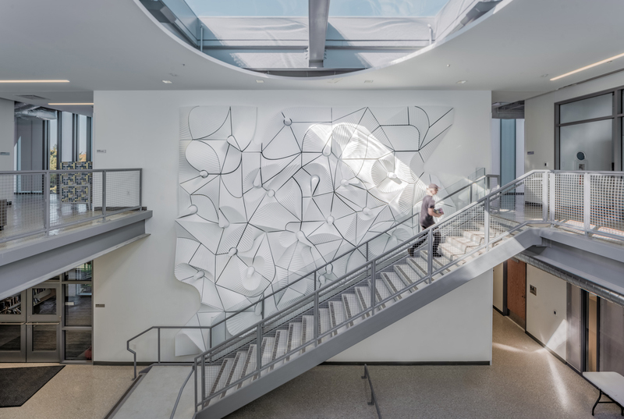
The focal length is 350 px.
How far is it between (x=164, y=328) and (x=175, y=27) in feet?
19.5

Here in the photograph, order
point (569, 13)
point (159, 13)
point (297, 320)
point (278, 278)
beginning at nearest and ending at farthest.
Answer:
point (569, 13), point (159, 13), point (297, 320), point (278, 278)

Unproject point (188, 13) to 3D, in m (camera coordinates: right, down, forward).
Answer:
(-2.12, -3.36, 5.95)

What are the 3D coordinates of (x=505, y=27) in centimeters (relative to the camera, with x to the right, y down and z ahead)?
(249, -233, 445)

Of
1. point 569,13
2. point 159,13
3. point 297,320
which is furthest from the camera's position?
point 297,320

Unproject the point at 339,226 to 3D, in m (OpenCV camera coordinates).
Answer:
(0.60, 0.37, 7.53)

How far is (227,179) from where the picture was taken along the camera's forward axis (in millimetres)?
7473

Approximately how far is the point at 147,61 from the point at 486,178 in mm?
6779

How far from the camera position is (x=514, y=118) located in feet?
38.1

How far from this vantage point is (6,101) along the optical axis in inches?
336

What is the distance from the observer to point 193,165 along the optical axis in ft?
24.3

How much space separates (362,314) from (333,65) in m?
4.72

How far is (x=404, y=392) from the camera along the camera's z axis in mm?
6613

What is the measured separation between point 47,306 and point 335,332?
7132 millimetres

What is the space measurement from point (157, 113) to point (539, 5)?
700 centimetres

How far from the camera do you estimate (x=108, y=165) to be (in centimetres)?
764

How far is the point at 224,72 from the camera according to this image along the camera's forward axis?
6316mm

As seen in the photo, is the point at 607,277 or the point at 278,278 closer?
the point at 607,277

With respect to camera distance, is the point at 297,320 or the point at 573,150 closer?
the point at 297,320

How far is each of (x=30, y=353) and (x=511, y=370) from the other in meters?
10.7

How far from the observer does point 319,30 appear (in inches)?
223

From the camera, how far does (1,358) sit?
7953 mm

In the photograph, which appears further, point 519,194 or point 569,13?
point 519,194
